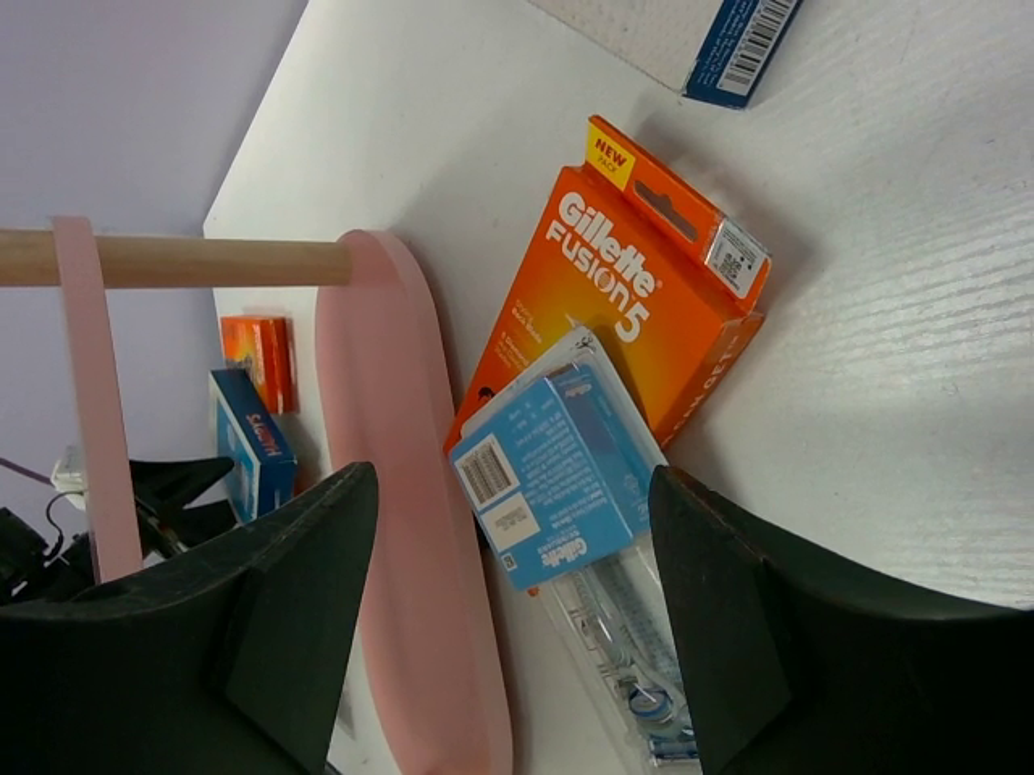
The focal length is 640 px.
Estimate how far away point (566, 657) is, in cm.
32.6
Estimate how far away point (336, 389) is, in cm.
47.5
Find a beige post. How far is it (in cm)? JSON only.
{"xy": [134, 262], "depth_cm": 34.9}
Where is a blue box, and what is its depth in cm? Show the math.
Position in the image: (554, 472)
Endpoints: (517, 396), (600, 557)
Apparent span = sqrt((600 - 517)**2 + (557 - 396)**2) = 181 px
Actual span ~ 6.8 cm
Depth = focal length * actual span / apparent span = 640 * 6.8 / 181 = 24.0 cm
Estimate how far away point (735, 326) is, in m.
0.209
